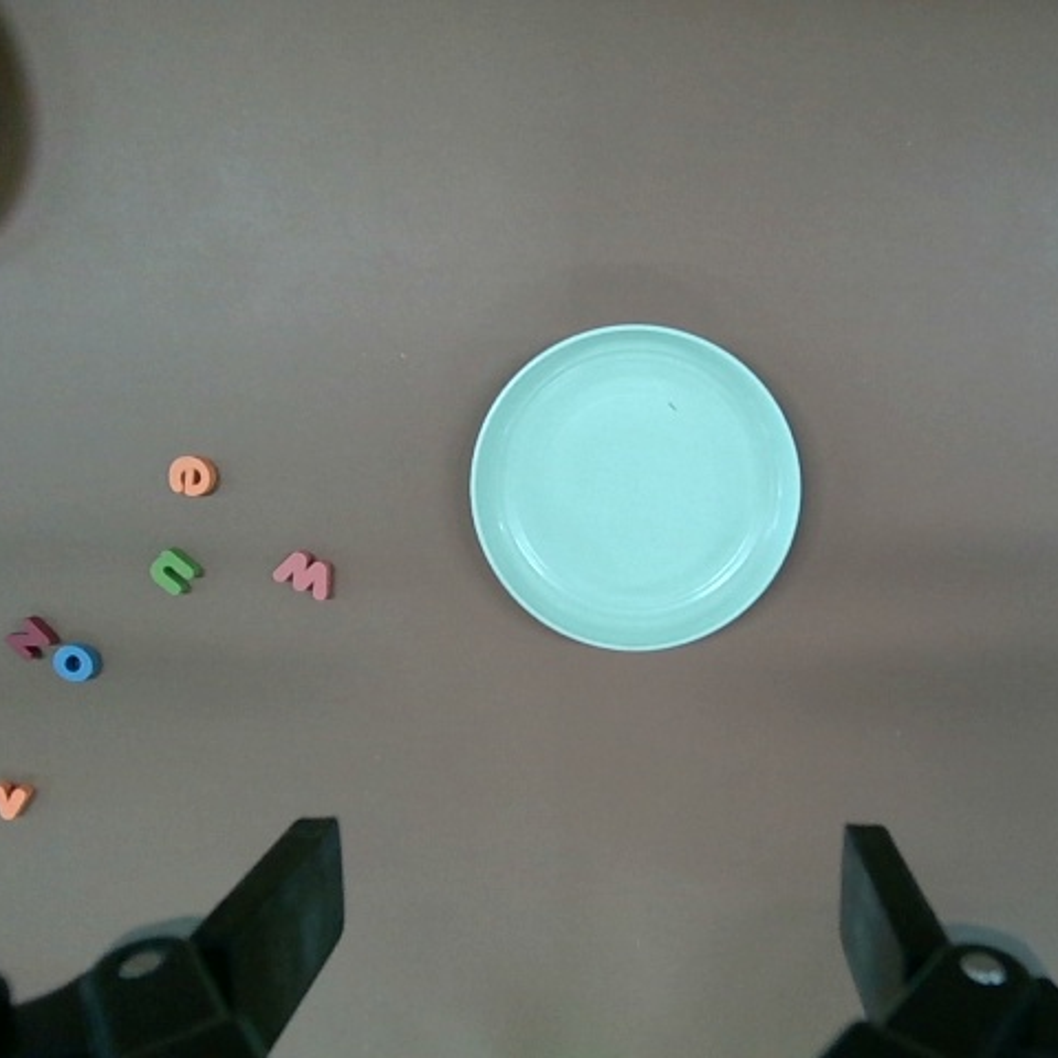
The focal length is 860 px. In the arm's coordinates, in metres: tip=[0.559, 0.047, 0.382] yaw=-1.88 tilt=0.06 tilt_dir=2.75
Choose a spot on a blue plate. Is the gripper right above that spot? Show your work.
Blue plate: at (638, 479)
Going straight down, the gripper lands at: (635, 523)
Error right in the image ≈ 0.002 m
Error up in the image ≈ 0.028 m
Image right, in the arm's axes = (cos(yaw), sin(yaw)) = (cos(-1.88), sin(-1.88)) = (-0.304, -0.953)
Image up, in the arm's axes = (-sin(yaw), cos(yaw)) = (0.953, -0.304)
Move = error right × image right + error up × image up = 0.002 × (-0.304, -0.953) + 0.028 × (0.953, -0.304) = (0.026, -0.010) m
Goal = tip + move = (0.559, 0.047) + (0.026, -0.010) = (0.585, 0.037) m
Distance to move = √(0.026² + (-0.010)²) = 0.028 m
Lined up (within 0.02 m)? 0.028 ≥ 0.02, so no
